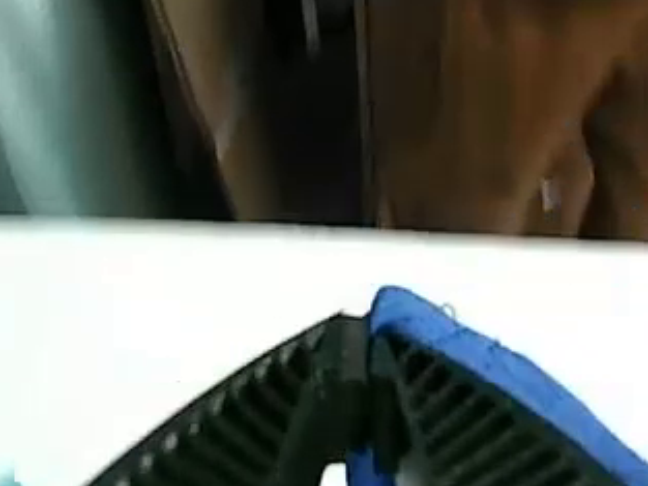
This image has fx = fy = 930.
Q: Does the camera see pixel (553, 323) from a shorter distance than pixel (216, 79)? (yes/no)
A: Yes.
Q: Can you measure pixel (216, 79) to pixel (611, 307)?
A: About 1.262 m.
Q: I need to know if pixel (607, 400) is closer than 0.26 m to the camera. (yes/no)
A: No.
Q: Between pixel (508, 259) and pixel (83, 149), which is further from where the shot was taken?
A: Pixel (83, 149).
